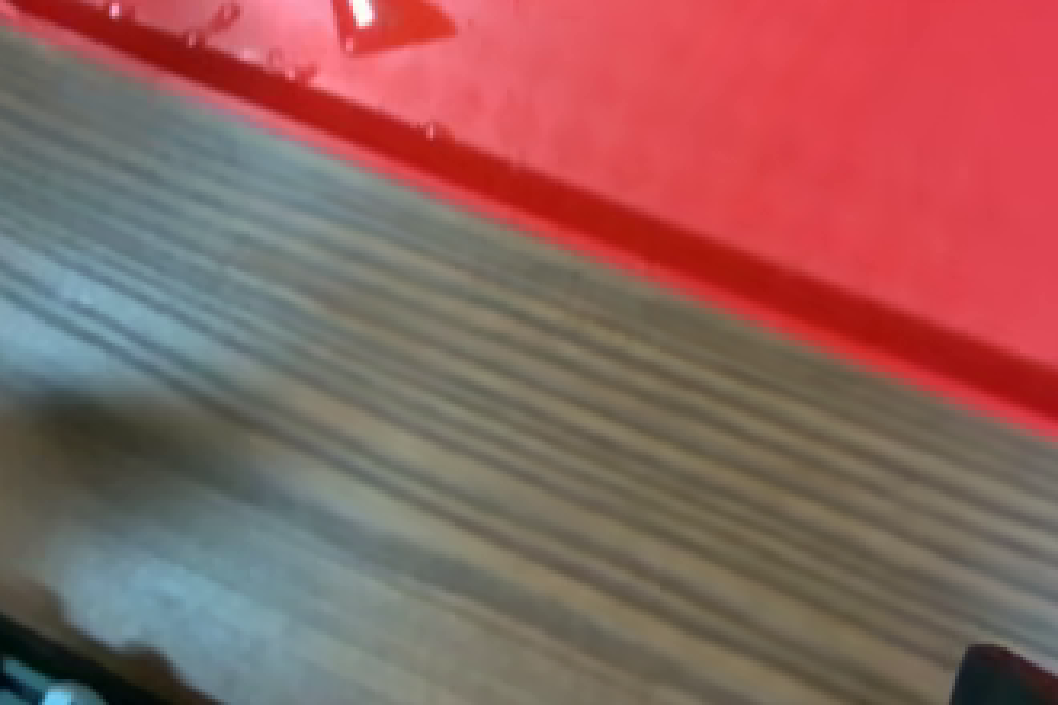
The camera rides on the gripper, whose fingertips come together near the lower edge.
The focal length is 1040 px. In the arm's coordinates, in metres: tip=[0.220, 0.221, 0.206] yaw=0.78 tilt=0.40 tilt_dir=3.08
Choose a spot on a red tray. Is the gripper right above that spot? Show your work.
Red tray: at (950, 40)
Where the gripper would land: (653, 337)
Error right in the image ≈ 0.074 m
Error up in the image ≈ 0.082 m
Image right, in the arm's axes = (cos(yaw), sin(yaw)) = (cos(0.78), sin(0.78)) = (0.711, 0.703)
Image up, in the arm's axes = (-sin(yaw), cos(yaw)) = (-0.703, 0.711)
Move = error right × image right + error up × image up = 0.074 × (0.711, 0.703) + 0.082 × (-0.703, 0.711) = (-0.005, 0.110) m
Target = tip + move = (0.220, 0.221) + (-0.005, 0.110) = (0.215, 0.331) m
Length of the move = √((-0.005)² + 0.110²) = 0.110 m
Lined up (within 0.02 m)? 0.110 ≥ 0.02, so no
